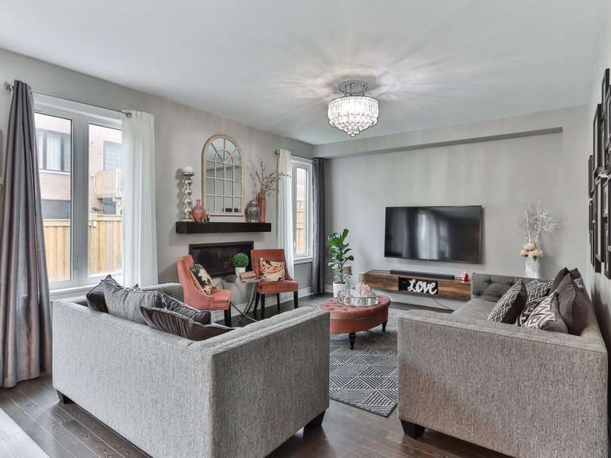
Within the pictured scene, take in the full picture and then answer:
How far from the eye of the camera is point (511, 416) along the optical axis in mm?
1851

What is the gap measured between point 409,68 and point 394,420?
279 cm

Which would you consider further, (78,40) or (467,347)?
(78,40)

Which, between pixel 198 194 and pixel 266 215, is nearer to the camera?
pixel 198 194

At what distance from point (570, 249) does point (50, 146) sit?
5629mm

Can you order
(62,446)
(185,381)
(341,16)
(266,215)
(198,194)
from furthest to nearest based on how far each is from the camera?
(266,215)
(198,194)
(341,16)
(62,446)
(185,381)

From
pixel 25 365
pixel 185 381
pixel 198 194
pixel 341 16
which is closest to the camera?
pixel 185 381

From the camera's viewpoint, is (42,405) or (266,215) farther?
(266,215)

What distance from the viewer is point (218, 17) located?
2.49 m

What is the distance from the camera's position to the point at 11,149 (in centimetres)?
290

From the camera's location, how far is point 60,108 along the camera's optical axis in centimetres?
334

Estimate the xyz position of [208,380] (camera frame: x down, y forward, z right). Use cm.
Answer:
(64, 158, -41)

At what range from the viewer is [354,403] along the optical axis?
2.67 metres

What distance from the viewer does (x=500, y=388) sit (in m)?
1.87

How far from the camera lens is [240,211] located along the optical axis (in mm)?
5236

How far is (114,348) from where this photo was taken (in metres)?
2.02

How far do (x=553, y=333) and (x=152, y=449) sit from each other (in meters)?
2.04

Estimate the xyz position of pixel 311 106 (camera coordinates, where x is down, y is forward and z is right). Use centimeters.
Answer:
(-143, 442, 7)

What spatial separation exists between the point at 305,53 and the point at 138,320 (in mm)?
2341

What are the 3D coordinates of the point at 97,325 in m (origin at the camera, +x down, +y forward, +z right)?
(0.55, 2.14, -1.19)

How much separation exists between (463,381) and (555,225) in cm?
360

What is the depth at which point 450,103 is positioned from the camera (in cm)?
430

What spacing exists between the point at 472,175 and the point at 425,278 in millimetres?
1594
